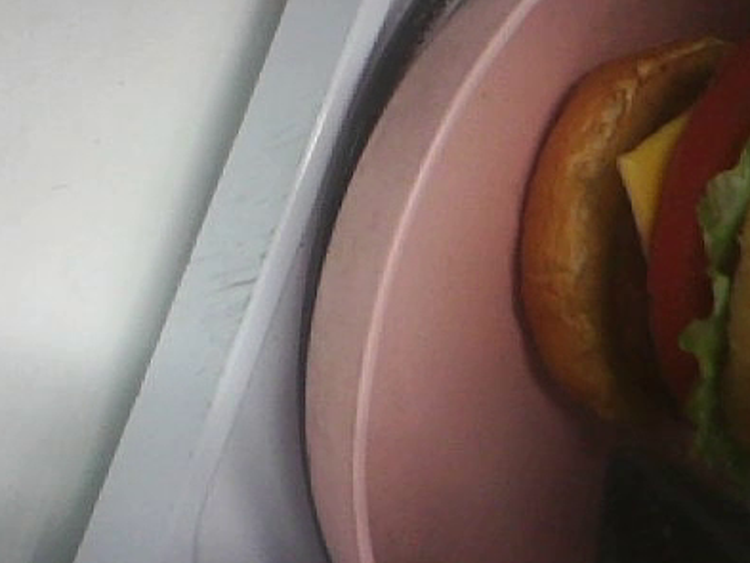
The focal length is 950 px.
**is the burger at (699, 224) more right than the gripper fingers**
yes

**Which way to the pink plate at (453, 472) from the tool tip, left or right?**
right

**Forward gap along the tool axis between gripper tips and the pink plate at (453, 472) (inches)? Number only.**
4.6

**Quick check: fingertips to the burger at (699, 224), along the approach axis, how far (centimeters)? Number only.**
9.4

